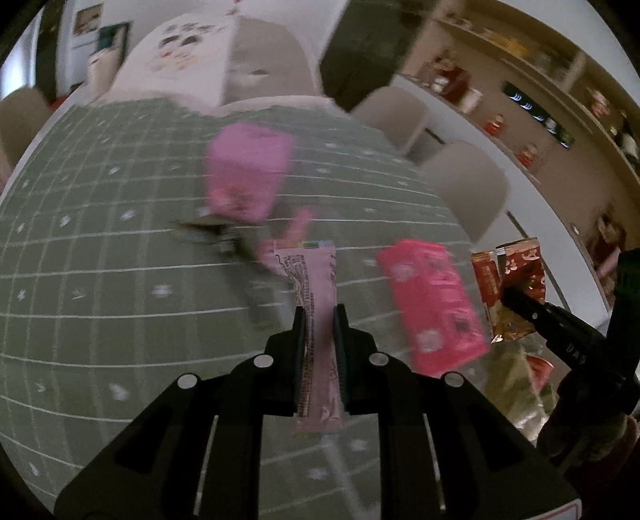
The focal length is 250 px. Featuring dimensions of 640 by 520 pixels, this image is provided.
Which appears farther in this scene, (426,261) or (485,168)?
(485,168)

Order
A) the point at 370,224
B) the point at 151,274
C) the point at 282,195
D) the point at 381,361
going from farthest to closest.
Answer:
the point at 370,224
the point at 282,195
the point at 151,274
the point at 381,361

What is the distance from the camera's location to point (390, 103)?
3.280ft

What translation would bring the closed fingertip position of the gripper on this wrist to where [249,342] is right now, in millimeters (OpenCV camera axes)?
(-60, 41, 69)

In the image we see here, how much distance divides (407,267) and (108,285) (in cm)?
33.7

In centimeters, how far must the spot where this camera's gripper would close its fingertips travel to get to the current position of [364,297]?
15.4

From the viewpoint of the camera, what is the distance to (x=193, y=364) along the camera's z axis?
0.555 feet

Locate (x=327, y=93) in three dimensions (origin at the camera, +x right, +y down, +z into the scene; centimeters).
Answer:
(7.0, -125.4, 160.3)

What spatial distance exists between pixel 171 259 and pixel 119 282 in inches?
2.46

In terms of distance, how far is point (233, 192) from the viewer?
233mm

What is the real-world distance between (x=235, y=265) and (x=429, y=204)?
0.422 m

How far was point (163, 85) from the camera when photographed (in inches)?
14.61

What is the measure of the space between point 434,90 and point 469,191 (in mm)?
753

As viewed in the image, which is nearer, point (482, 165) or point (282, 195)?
point (282, 195)

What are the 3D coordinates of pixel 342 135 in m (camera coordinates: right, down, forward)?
(0.058, -0.286, 0.534)

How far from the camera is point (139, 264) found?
19.7 cm

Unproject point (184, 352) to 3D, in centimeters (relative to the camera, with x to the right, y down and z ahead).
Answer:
(-11.1, 8.1, 17.2)

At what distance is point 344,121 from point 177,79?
450 millimetres

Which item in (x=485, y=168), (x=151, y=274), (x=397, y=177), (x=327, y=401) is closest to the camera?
(x=327, y=401)

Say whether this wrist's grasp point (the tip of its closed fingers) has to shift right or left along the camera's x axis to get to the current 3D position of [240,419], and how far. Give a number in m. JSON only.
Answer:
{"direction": "left", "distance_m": 0.019}

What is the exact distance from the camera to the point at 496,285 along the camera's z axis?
0.178 metres

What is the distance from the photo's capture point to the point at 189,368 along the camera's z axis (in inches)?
6.53

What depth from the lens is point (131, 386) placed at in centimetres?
13.4

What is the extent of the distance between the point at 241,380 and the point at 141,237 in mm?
231

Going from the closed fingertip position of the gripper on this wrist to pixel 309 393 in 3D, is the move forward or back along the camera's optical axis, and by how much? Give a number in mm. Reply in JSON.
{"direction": "back", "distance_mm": 35}

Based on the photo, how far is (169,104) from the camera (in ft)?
1.269

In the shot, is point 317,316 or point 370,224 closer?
point 317,316
